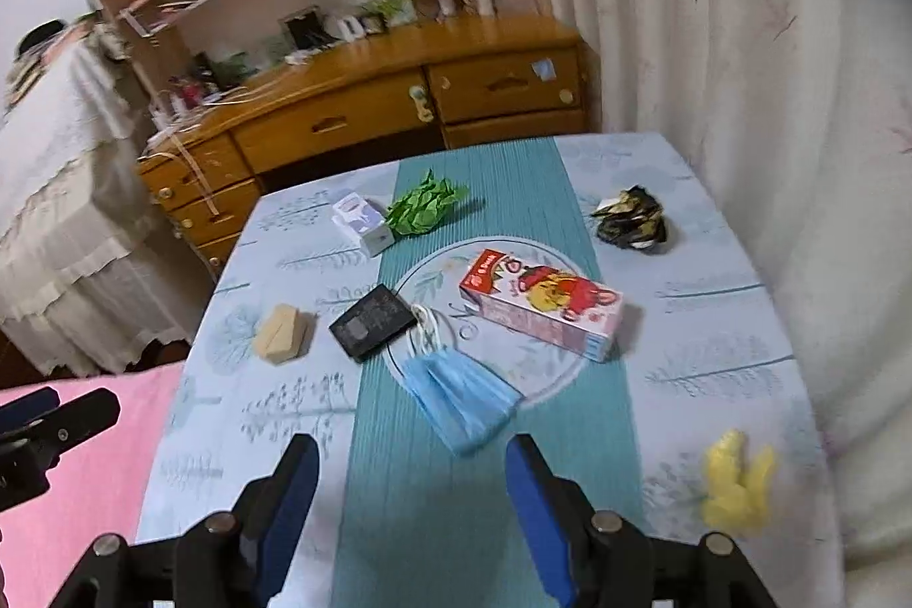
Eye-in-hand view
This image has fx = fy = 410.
Q: If the camera pans steadily, which direction, right or left, makes the crumpled yellow paper wad drop out of view soonest?
A: left
Q: Relative to the crumpled yellow paper wad, does the crumpled green paper ball belong to the background or the foreground of the shot?
A: the background
Q: A laser rangefinder at the camera fires one pulse that strikes both the crumpled yellow paper wad and the flat black square packet seen at (373, 322). Does the reflection off the crumpled yellow paper wad come back later?
A: no
Q: If the photo were cut vertically halfway between the crumpled yellow paper wad and the crumpled light blue face mask, would the crumpled yellow paper wad be on the right or left piece?
A: right
